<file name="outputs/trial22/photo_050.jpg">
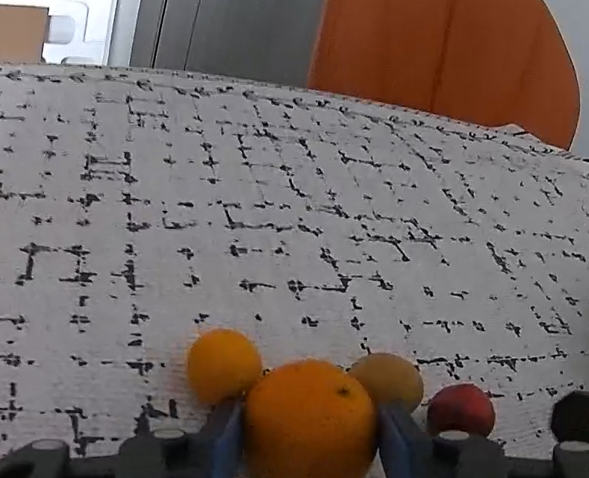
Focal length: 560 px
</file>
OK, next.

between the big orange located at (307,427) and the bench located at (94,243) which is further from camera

The bench

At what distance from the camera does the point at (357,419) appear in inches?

5.4in

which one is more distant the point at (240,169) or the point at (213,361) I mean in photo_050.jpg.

The point at (240,169)

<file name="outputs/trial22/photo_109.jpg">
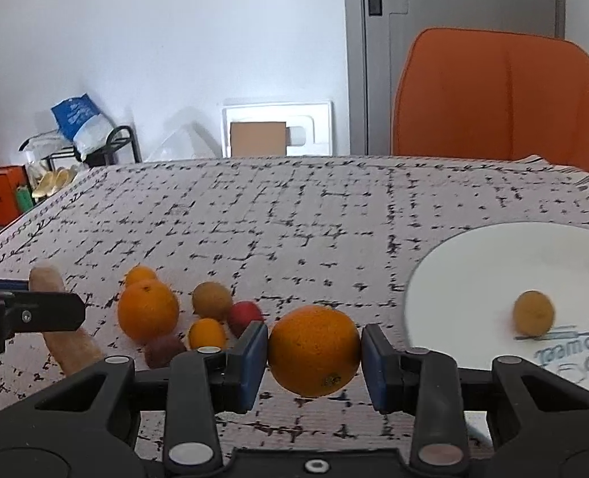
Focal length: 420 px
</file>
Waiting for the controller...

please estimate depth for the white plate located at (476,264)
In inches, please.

10.3in

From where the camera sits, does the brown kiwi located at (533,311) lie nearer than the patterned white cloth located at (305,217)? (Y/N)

Y

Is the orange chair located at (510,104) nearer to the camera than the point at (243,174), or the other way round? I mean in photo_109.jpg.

The point at (243,174)

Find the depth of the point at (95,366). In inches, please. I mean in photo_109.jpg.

3.3in

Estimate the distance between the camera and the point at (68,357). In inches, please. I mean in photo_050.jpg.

6.8in

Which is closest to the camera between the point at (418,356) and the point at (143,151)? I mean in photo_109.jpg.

The point at (418,356)

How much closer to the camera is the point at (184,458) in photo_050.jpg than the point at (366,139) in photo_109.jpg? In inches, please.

63.8in

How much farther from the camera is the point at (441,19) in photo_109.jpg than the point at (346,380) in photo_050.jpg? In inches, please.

49.8in

